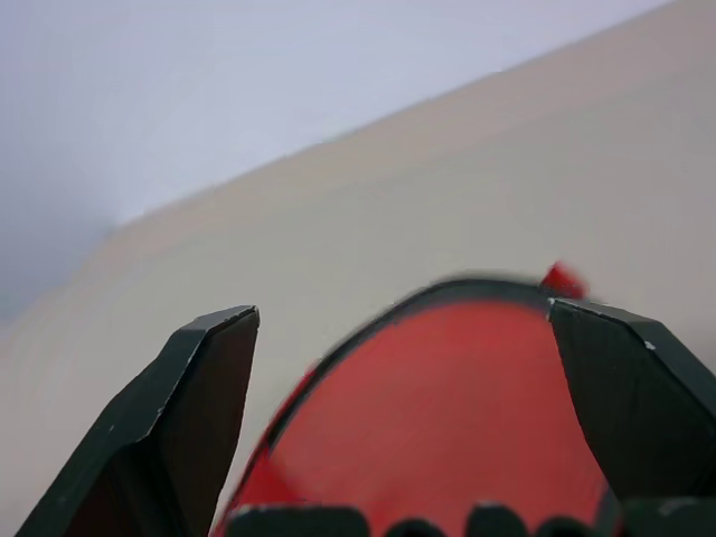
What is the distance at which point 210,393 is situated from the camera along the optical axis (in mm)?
74

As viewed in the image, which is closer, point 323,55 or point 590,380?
point 590,380

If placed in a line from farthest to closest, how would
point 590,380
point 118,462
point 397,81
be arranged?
point 397,81
point 590,380
point 118,462

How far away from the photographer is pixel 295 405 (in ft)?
0.817

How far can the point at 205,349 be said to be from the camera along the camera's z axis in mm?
73

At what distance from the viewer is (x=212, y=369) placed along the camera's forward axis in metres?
0.075

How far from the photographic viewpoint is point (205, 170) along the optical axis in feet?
2.551

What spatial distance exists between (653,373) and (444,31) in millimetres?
558

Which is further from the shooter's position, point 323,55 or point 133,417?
point 323,55

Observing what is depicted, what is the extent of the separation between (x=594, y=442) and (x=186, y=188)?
2.716ft

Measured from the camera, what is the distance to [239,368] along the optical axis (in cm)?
9.0

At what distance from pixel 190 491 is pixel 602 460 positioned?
0.239 feet

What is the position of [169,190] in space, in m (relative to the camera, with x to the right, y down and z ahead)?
(-0.342, -0.145, 0.825)

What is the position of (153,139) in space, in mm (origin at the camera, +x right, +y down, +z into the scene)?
(-343, -223, 760)

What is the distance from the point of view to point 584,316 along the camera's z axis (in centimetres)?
8.8

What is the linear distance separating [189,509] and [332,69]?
0.614 meters

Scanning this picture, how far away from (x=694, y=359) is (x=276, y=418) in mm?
217

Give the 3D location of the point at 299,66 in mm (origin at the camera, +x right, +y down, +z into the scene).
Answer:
(-73, -278, 607)

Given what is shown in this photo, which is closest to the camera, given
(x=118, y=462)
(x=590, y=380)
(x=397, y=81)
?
(x=118, y=462)

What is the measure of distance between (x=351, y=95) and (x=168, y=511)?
2.035 feet

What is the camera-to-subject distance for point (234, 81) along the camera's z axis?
2.126 ft

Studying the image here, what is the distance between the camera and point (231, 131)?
0.712 metres

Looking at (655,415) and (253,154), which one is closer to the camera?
(655,415)
